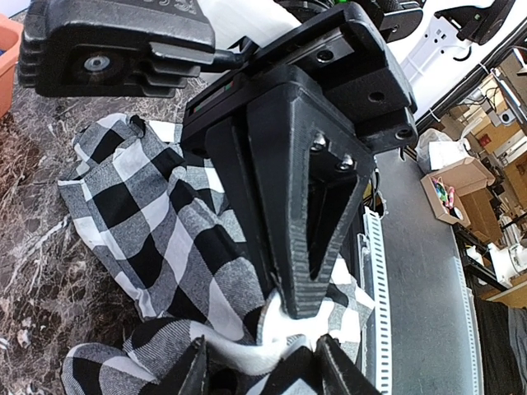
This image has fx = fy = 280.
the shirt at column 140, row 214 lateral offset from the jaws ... 11cm to the left
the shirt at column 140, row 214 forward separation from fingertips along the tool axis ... 16cm
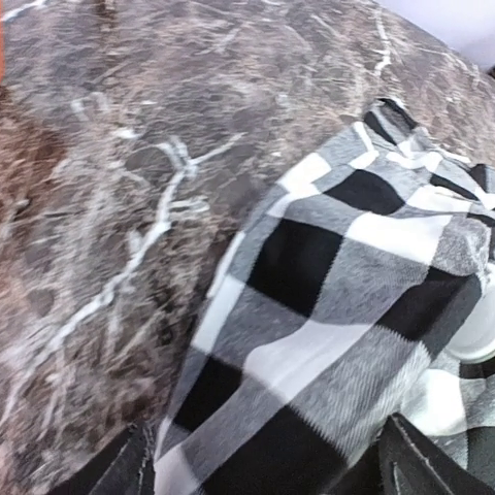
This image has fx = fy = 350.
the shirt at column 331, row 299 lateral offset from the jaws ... 3cm to the right
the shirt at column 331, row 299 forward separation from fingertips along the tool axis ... 6cm
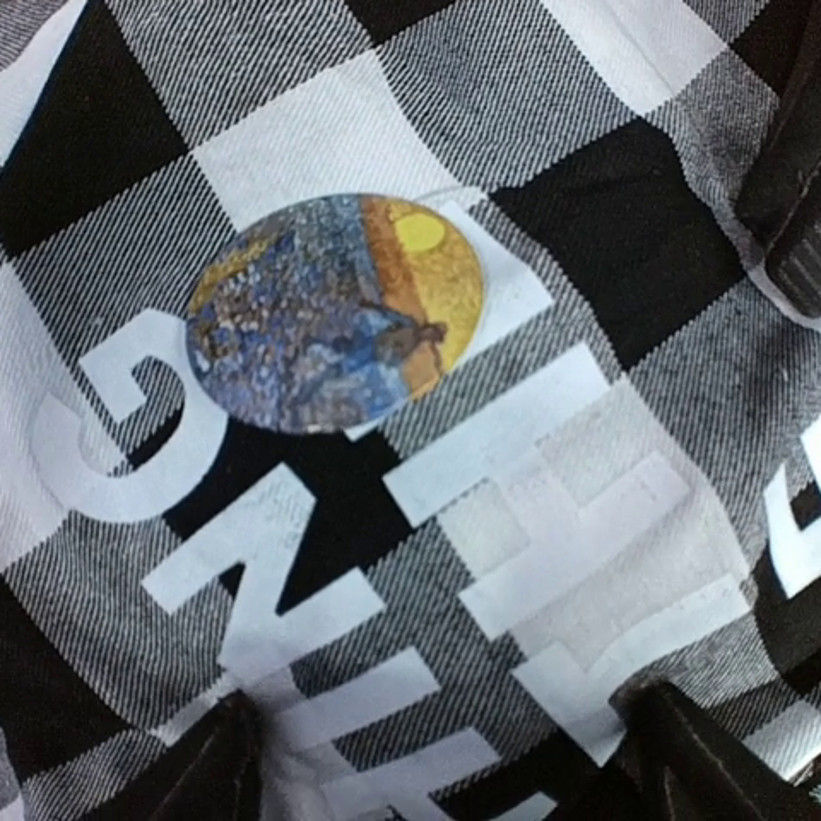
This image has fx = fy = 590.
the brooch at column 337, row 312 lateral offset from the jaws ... 2cm to the left
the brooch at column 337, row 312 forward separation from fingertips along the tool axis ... 3cm
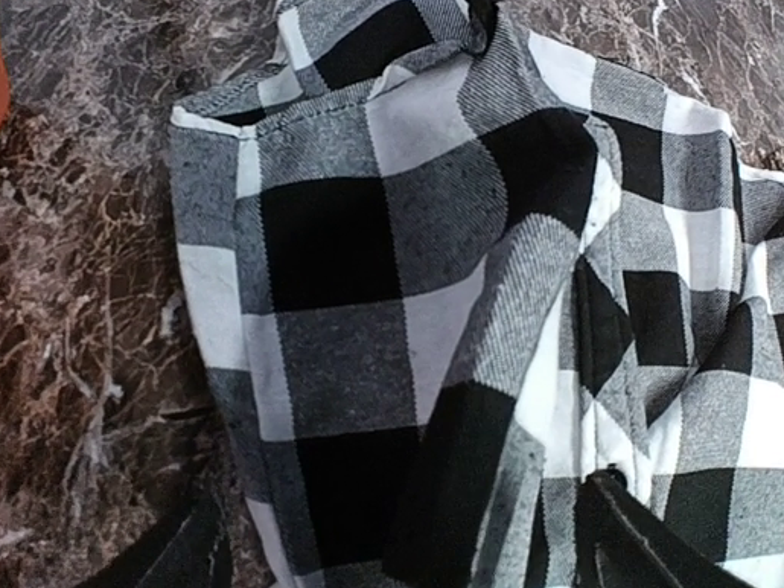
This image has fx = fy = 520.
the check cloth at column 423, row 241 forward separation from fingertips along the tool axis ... 8cm
